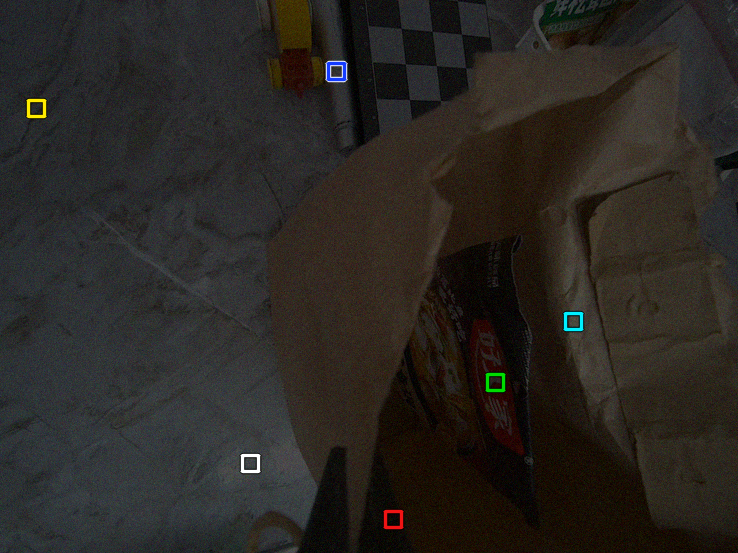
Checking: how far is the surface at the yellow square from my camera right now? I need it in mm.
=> 297 mm.
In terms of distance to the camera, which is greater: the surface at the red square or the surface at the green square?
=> The surface at the green square.
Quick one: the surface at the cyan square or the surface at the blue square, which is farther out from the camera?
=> The surface at the blue square.
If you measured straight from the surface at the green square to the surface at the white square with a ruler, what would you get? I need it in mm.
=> 294 mm.
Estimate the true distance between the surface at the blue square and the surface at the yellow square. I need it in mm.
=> 300 mm.
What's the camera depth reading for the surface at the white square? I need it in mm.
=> 322 mm.
